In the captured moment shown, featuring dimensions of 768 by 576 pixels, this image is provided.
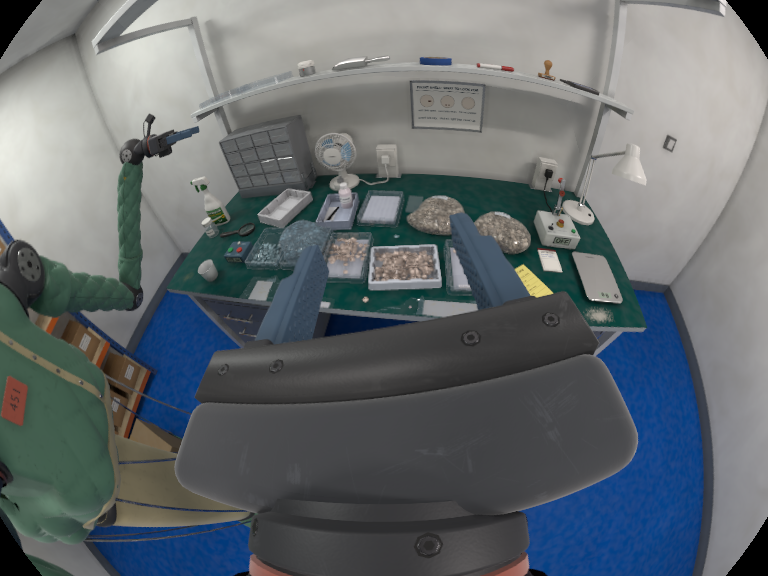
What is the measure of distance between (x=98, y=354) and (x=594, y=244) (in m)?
2.729

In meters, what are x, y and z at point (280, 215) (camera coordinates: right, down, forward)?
(-0.460, -0.322, 1.108)

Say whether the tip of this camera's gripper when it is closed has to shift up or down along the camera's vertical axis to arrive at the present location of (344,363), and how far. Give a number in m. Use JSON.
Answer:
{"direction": "down", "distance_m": 0.043}

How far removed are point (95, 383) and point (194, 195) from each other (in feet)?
5.712

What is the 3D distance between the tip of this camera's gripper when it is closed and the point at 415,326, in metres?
0.091

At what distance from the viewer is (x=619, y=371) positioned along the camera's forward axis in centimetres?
119.0

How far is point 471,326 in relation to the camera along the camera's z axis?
6.2 centimetres

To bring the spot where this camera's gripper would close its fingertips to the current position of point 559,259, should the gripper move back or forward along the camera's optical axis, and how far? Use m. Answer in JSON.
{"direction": "forward", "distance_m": 0.672}

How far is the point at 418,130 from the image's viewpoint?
1080 mm

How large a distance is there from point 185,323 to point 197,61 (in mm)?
1813

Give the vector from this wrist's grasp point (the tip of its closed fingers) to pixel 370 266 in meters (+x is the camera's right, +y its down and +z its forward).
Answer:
(-0.043, -0.042, 0.682)

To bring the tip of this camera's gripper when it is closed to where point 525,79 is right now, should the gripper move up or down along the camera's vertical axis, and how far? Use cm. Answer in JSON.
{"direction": "up", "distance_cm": 66.5}

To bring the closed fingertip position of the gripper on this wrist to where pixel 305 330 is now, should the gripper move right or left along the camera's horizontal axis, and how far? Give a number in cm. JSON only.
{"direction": "left", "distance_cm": 3.5}

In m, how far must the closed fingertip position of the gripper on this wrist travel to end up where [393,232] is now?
0.834

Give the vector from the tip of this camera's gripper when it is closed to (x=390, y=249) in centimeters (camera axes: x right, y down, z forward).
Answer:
(2.0, -10.1, 72.6)

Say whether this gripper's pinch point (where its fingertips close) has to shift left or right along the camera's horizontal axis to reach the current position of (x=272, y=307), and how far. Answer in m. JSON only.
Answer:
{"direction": "left", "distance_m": 0.050}

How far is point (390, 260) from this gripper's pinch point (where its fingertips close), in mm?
710

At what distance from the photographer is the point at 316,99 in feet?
3.296

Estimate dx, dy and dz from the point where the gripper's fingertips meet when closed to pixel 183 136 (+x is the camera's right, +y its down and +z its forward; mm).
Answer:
(-531, -376, 342)

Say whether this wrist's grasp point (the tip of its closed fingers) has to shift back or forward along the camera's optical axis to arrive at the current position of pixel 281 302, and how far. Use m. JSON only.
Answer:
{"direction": "back", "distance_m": 0.039}
